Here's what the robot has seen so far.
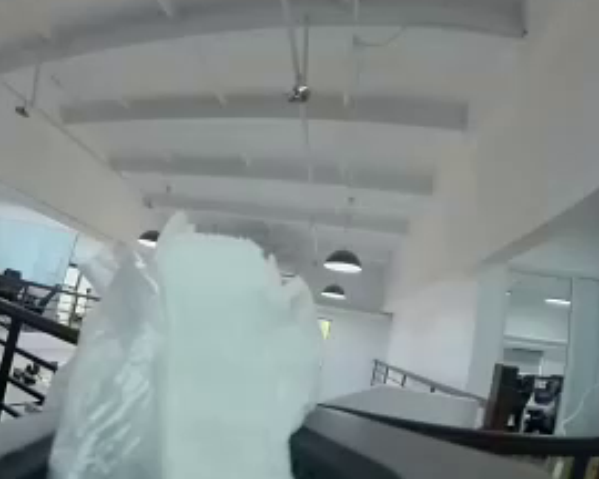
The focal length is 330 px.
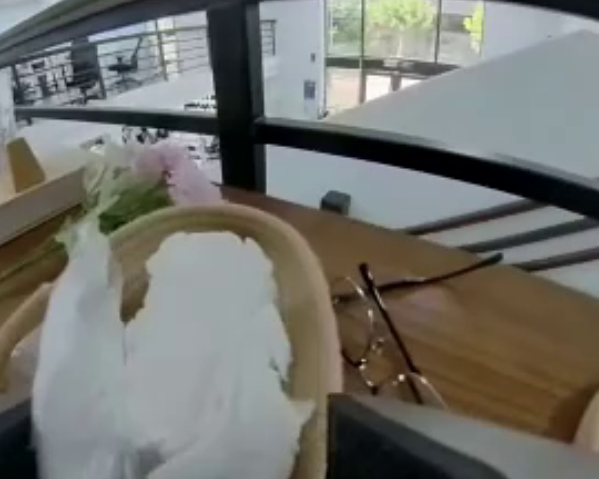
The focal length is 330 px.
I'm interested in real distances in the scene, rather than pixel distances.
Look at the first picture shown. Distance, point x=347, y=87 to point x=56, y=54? Approx. 3.06 metres.
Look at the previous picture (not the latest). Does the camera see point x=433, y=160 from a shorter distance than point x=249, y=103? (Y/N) N.
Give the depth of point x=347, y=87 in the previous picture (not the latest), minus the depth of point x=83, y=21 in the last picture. 2.79 metres.
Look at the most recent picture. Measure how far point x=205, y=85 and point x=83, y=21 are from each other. Approx. 6.13 metres.
